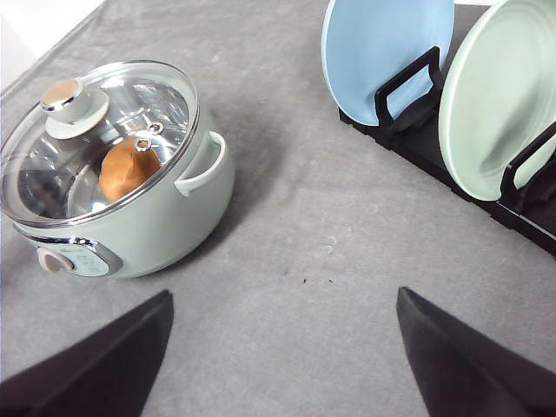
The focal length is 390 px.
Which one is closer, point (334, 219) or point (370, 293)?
point (370, 293)

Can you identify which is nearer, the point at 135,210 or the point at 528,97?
the point at 135,210

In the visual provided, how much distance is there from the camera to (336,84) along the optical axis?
45.3 centimetres

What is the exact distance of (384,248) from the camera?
0.432 metres

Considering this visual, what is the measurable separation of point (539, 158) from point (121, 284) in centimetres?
49.9

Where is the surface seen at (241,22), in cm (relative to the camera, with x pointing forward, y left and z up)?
(76.0, 8.4, 35.7)

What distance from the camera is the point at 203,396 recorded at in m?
0.384

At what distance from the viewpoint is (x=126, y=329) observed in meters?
0.096

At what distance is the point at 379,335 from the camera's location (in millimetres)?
381

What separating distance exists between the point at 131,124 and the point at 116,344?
49.8cm

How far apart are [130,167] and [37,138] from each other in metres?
0.141

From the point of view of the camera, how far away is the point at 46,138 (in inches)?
19.43

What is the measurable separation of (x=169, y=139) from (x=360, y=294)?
0.324 metres

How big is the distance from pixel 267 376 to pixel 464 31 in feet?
1.859

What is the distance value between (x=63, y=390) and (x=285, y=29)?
2.411 ft

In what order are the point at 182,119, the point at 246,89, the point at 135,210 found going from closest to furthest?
the point at 135,210 → the point at 182,119 → the point at 246,89

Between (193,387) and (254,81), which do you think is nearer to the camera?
(193,387)

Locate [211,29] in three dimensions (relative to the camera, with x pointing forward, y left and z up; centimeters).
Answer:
(77.0, 14.4, 34.8)

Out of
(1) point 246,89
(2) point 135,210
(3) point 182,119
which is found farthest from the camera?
(1) point 246,89

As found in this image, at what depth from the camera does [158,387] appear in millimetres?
399

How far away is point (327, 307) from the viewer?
40.6 cm

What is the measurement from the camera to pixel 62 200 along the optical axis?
50.7 cm

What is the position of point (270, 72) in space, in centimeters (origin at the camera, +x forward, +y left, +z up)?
(65.2, 2.5, 22.4)
